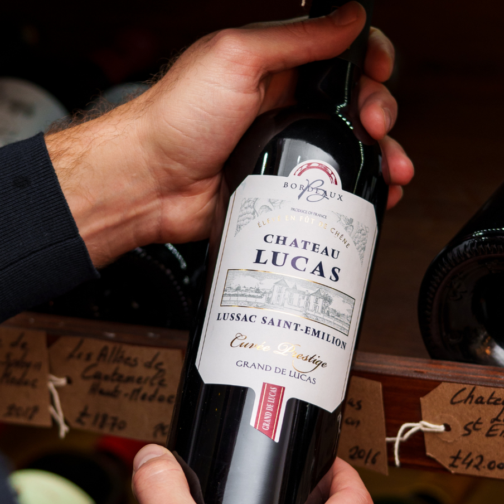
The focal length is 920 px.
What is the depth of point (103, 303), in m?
0.58
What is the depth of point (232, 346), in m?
0.42
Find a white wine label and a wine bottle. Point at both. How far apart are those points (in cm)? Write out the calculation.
White wine label: at (288, 290), depth ≈ 41.6 cm
Wine bottle: at (286, 295), depth ≈ 41.5 cm
Gap in the image plane ≈ 0.2 cm
Depth gap = 41.6 - 41.5 = 0.1 cm
Straight-line distance = √(gap in the image plane² + depth gap²) = √(0.2² + 0.1²) = 0.2 cm
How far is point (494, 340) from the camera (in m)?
0.49
